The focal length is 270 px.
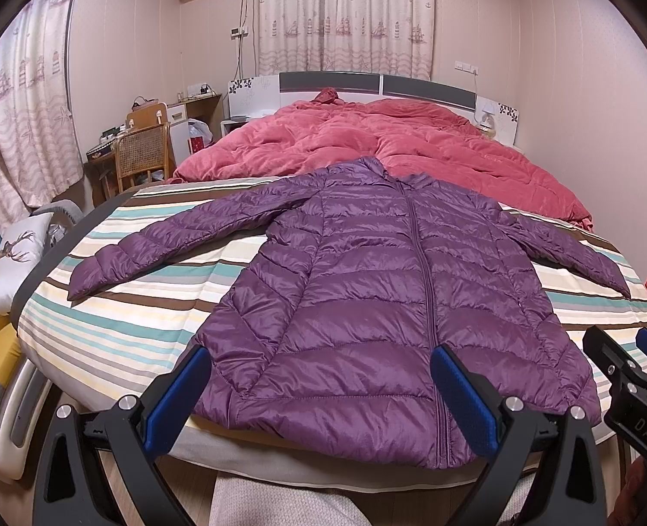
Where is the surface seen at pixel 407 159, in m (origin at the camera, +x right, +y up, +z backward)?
(0.266, 0.330, -0.768)

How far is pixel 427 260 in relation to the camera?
12.64 inches

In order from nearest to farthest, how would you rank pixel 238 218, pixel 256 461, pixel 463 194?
1. pixel 256 461
2. pixel 238 218
3. pixel 463 194

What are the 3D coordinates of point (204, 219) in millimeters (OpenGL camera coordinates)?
(-201, 75, -416)

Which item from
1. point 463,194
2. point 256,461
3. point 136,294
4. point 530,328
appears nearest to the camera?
point 256,461

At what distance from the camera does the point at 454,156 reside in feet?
2.76

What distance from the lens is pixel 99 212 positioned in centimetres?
53.8

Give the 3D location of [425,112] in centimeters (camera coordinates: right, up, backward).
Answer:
(80.3, 118.7, -174.3)

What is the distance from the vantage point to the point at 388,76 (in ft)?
6.29

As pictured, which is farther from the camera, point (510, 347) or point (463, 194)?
point (463, 194)

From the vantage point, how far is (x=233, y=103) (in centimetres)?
217.6

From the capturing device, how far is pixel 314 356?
0.21 metres

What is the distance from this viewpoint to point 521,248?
0.39 meters

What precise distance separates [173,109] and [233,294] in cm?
213.4

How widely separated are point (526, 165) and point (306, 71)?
1.97 metres

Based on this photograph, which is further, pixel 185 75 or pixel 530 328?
pixel 185 75

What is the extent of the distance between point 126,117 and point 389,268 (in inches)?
95.60

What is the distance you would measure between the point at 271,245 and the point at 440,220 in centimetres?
28.0

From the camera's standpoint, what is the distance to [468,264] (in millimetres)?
312

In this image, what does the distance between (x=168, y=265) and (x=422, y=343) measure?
0.36m

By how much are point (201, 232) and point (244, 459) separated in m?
0.32

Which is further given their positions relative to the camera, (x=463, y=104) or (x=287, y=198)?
(x=463, y=104)

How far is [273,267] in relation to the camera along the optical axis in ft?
1.05
